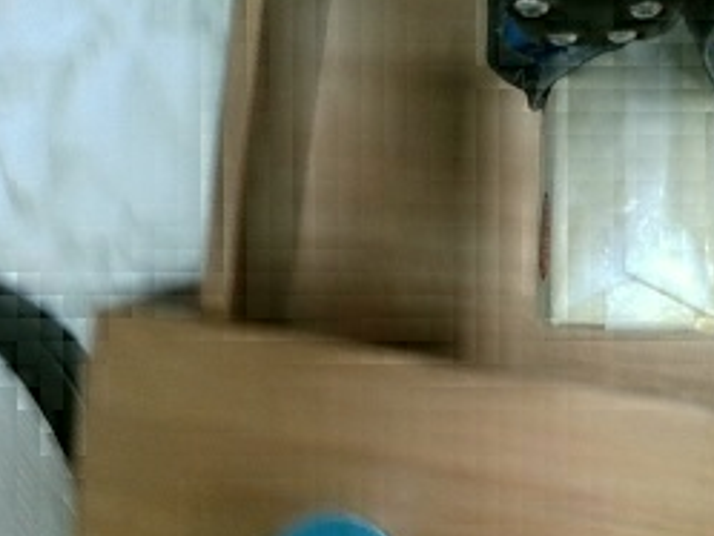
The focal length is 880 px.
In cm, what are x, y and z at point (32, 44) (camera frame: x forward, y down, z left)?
(38.3, -9.2, 13.3)

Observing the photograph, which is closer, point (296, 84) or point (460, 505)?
point (460, 505)

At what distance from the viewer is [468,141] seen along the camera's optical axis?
32.4cm

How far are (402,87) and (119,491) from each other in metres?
0.170

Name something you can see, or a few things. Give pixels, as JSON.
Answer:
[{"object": "butter", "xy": [632, 210]}]

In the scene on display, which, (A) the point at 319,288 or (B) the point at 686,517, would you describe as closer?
(B) the point at 686,517

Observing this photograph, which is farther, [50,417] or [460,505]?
[50,417]

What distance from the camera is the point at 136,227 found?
15.03 inches

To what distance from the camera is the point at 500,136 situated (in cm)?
32.1

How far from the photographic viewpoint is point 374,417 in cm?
23.6

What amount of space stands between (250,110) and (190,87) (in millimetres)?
131

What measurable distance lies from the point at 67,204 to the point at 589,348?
0.732 ft

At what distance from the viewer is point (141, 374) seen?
0.243 meters

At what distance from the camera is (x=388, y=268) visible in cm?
33.4

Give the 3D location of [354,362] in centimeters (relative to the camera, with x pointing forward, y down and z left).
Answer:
(23.5, 2.5, 0.1)

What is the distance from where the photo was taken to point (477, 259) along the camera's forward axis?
328 mm

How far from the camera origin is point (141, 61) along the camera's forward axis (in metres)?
0.376

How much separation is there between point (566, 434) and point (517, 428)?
13 millimetres
